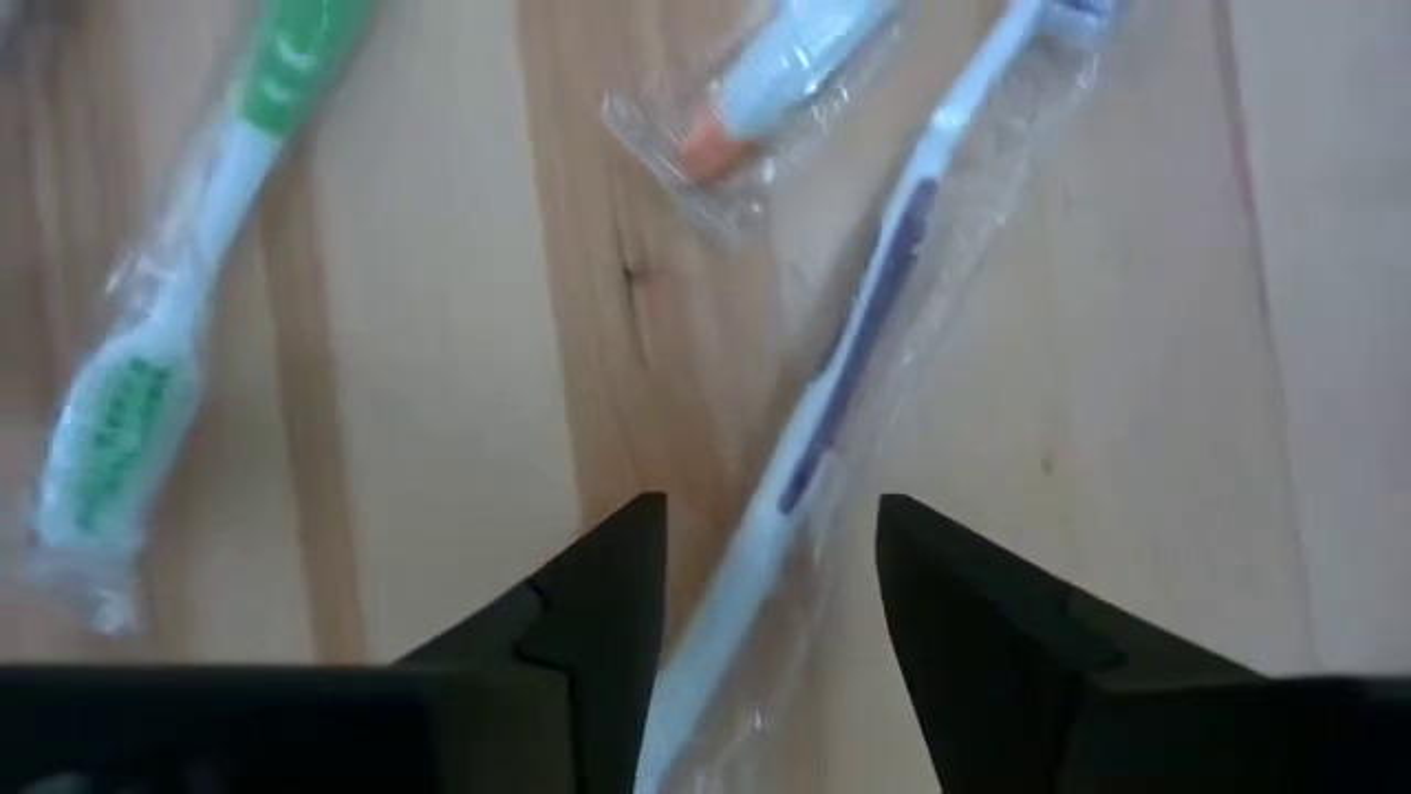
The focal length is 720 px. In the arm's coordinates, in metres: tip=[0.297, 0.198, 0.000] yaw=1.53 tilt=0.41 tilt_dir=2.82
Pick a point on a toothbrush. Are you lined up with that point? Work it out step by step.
Toothbrush: pixel (781, 506)
Where the gripper would land: (768, 517)
Gap right in the image ≈ 0.003 m
Gap up in the image ≈ 0.002 m
Image right, in the arm's axes = (cos(yaw), sin(yaw)) = (cos(1.53), sin(1.53)) = (0.041, 0.999)
Image up, in the arm's axes = (-sin(yaw), cos(yaw)) = (-0.999, 0.041)
Move = gap right · image right + gap up · image up = 0.003 · (0.041, 0.999) + 0.002 · (-0.999, 0.041) = (-0.002, 0.003) m
New position = tip + move = (0.297, 0.198) + (-0.002, 0.003) = (0.295, 0.201) m
Distance to move = √((-0.002)² + 0.003²) = 0.004 m
Lined up (within 0.02 m)? 0.004 < 0.02, so yes
